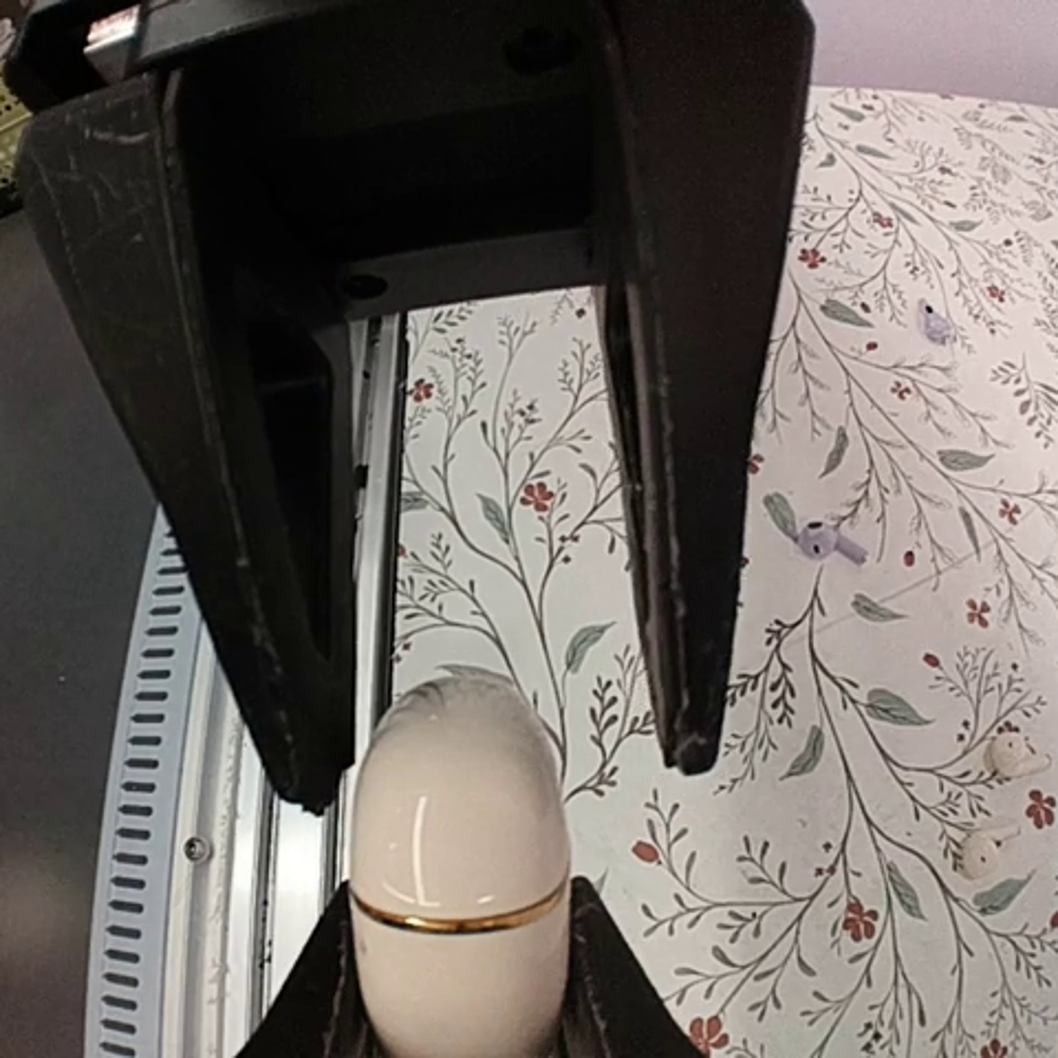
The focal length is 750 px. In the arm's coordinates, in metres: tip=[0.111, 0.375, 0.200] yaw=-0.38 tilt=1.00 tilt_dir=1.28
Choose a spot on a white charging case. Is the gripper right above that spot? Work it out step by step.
White charging case: pixel (459, 869)
Going straight down, the gripper lands at: (463, 908)
Offset right in the picture ≈ 0.006 m
Offset up in the picture ≈ 0.001 m
Picture right, in the arm's axes = (cos(yaw), sin(yaw)) = (cos(-0.38), sin(-0.38)) = (0.929, -0.371)
Picture up, in the arm's axes = (-sin(yaw), cos(yaw)) = (0.371, 0.929)
Move = offset right × picture right + offset up × picture up = 0.006 × (0.929, -0.371) + 0.001 × (0.371, 0.929) = (0.006, -0.001) m
New position = tip + move = (0.111, 0.375) + (0.006, -0.001) = (0.117, 0.374) m
Length of the move = √(0.006² + (-0.001)²) = 0.006 m
Lined up (within 0.02 m)? 0.006 < 0.02, so yes
